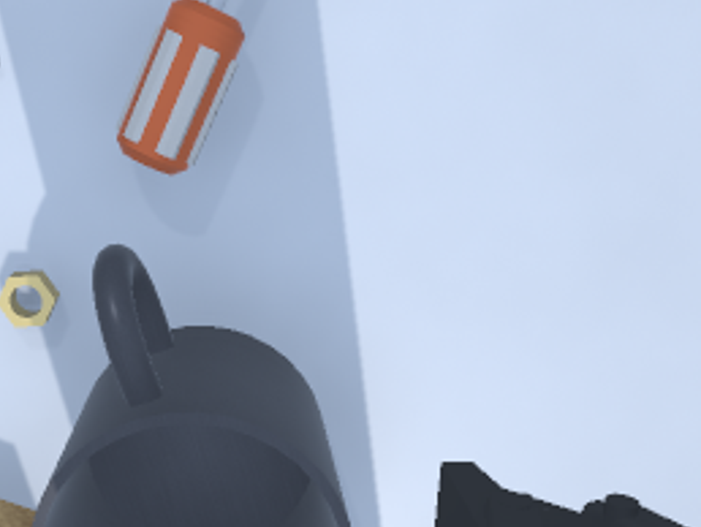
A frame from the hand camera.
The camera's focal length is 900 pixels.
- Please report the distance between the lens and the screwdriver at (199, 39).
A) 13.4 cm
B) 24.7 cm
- B)
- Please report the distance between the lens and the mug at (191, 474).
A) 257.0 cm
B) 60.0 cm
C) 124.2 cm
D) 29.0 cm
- D)
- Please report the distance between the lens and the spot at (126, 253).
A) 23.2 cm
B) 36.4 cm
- A)
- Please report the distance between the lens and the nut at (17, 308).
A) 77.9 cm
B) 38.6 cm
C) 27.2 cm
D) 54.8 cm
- C)
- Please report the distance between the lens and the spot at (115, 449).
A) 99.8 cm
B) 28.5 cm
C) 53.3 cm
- B)
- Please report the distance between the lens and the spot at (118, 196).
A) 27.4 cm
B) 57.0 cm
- A)
